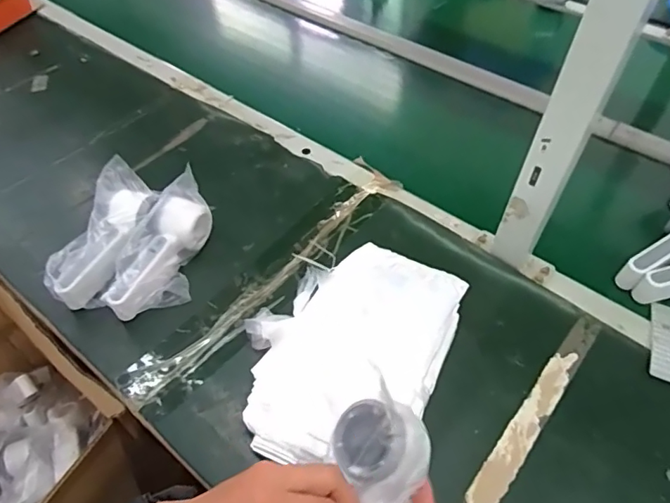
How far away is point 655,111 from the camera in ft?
3.418

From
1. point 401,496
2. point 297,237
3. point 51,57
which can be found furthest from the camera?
point 51,57

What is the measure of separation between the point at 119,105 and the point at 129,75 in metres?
0.090

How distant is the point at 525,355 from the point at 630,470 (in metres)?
0.138

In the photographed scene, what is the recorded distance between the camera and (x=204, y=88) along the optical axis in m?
0.855

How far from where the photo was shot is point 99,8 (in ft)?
5.268

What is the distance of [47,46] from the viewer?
0.967 meters

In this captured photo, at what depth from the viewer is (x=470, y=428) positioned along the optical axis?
0.497 metres

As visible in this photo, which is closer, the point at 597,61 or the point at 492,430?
the point at 597,61

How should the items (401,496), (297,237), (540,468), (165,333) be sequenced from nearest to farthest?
1. (401,496)
2. (540,468)
3. (165,333)
4. (297,237)

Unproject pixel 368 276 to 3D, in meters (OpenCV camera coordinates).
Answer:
(0.037, 0.028, 0.558)

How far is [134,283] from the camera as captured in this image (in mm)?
548

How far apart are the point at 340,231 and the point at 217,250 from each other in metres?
0.160

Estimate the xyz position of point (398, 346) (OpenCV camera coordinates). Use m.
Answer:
(0.064, 0.095, 0.501)

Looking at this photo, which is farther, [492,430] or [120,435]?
[120,435]

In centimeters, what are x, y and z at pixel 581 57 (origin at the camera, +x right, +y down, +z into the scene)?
(20.0, -15.7, 42.3)

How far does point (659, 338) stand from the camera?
21.96 inches

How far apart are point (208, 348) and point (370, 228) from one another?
25.1 centimetres

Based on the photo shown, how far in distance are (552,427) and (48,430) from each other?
821 millimetres

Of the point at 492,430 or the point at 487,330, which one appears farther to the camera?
the point at 487,330

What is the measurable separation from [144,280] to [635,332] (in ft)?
1.801

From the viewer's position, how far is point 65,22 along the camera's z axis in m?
1.015

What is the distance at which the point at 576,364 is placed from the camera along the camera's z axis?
0.539 m
